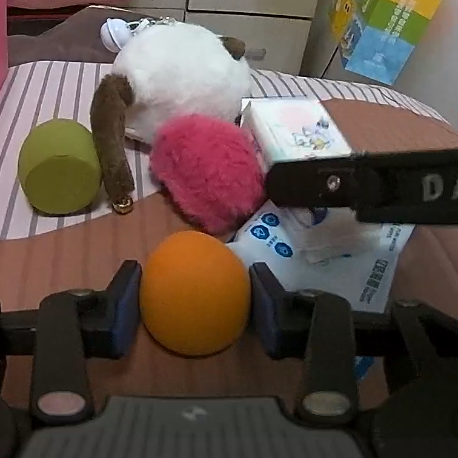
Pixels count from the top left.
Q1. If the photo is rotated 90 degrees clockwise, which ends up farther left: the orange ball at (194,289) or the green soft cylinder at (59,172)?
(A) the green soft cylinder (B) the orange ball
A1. B

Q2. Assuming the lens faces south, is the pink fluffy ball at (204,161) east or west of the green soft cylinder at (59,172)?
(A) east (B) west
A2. B

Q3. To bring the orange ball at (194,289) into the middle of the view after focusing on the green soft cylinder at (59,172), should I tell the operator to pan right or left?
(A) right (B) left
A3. A

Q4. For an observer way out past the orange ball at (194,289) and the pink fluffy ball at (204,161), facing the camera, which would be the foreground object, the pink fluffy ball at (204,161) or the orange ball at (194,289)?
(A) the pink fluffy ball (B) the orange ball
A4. A

